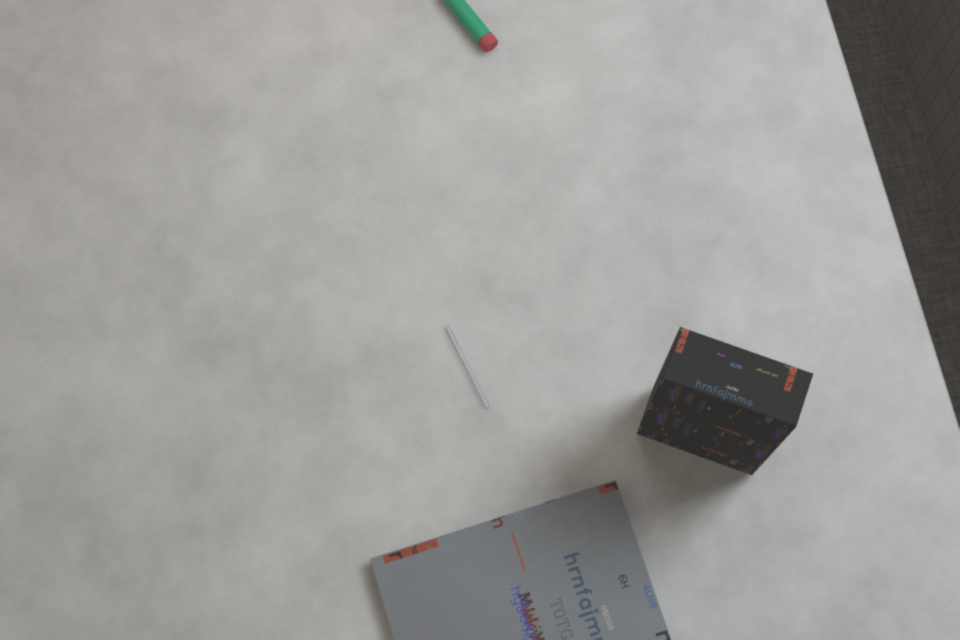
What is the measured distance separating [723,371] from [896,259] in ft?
0.95

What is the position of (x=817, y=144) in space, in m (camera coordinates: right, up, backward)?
(0.280, 0.146, -1.331)

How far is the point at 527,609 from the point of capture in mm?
1215

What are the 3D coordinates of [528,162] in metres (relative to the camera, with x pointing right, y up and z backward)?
(0.040, 0.130, -1.327)

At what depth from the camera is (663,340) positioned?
128.6cm

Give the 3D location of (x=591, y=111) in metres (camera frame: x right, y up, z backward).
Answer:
(0.093, 0.174, -1.339)

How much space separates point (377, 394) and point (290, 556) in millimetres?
144

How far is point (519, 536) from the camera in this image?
123.0cm

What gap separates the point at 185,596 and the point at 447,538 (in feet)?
0.68

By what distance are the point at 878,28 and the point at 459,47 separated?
3.259ft

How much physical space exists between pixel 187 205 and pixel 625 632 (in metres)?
0.49

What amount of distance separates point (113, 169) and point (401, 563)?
40.7 cm

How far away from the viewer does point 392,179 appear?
132.3 cm

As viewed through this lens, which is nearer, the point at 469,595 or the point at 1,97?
the point at 469,595

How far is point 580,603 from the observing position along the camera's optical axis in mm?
1216

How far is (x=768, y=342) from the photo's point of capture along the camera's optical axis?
1285 mm

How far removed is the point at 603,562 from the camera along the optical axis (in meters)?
1.23

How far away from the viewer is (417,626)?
1.21 m

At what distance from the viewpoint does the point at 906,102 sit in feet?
7.00

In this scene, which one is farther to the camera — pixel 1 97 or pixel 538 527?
pixel 1 97
